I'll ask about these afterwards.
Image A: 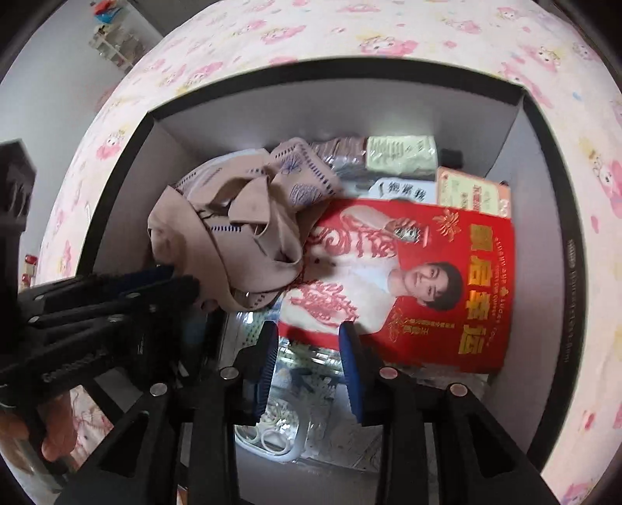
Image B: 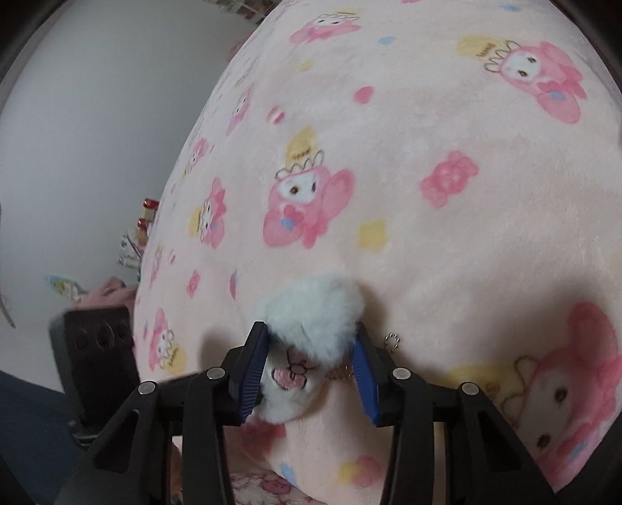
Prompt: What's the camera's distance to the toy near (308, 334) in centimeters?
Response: 11.3 cm

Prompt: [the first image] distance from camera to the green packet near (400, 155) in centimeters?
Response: 13.4 cm

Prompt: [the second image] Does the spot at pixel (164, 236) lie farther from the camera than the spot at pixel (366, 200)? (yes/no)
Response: yes

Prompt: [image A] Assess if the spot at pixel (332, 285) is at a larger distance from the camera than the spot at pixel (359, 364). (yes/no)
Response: yes

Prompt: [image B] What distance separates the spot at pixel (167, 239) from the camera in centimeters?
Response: 36.5 cm

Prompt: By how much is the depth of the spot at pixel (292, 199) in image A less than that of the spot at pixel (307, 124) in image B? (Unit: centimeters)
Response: 4.5 cm

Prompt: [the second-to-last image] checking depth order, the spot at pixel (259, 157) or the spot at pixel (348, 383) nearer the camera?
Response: the spot at pixel (348, 383)

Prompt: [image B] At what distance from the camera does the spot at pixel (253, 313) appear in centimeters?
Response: 18.2 cm

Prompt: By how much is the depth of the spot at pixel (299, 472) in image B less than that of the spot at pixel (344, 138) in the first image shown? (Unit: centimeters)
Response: 4.3 cm

